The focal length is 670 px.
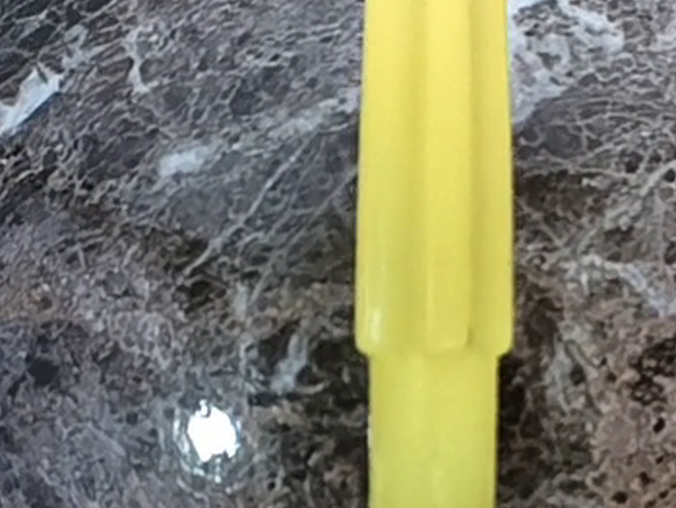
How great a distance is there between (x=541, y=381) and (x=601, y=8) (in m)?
0.066

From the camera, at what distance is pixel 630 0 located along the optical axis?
10.5 centimetres

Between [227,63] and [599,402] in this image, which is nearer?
[599,402]

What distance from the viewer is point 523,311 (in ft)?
0.320

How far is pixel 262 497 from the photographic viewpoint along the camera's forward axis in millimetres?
99

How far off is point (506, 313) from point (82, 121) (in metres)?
0.088

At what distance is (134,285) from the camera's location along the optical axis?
11.0 cm

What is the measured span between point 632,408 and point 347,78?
0.232 feet

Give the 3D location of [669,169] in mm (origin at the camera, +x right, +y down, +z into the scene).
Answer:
(53, -15, 98)

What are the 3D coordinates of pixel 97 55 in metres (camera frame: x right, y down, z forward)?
(-0.048, -0.040, 0.123)

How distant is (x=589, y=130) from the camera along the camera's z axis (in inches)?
4.00

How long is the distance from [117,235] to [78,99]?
0.100ft

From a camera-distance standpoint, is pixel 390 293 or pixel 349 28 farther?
pixel 349 28

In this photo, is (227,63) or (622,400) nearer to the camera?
(622,400)

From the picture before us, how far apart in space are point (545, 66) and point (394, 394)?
6.4 cm

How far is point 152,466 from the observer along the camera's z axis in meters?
0.103

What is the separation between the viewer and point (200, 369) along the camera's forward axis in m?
0.105

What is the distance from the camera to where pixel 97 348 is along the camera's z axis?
110mm

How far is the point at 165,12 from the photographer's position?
0.122 metres

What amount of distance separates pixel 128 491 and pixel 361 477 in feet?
0.131

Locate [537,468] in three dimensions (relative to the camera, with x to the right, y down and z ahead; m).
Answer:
(0.029, 0.032, 0.092)
